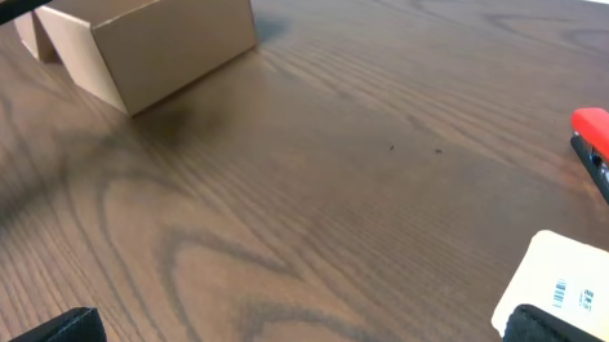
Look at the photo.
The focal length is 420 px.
Which object lies further away from the lens, the spot at pixel (409, 333) or the spot at pixel (498, 244)?
Answer: The spot at pixel (498, 244).
I'd like to know the distance between the spot at pixel (299, 57) and the spot at pixel (247, 235).
Answer: 27.4 cm.
How much distance lies between the spot at pixel (452, 146) and the spot at pixel (294, 271), point to point?
Answer: 17.6 cm.
How far is the spot at pixel (294, 271) from where the picture was taken?
Answer: 27.8 cm.
How far into the scene is the spot at pixel (334, 218), counting from the camera?
Answer: 30.9 cm.
How much more remote from the camera is the spot at pixel (299, 57) than the spot at pixel (452, 146)?
Answer: 15.1 cm.
Find the distance between the spot at pixel (247, 235) and the camera.
Answer: 30.6 cm.
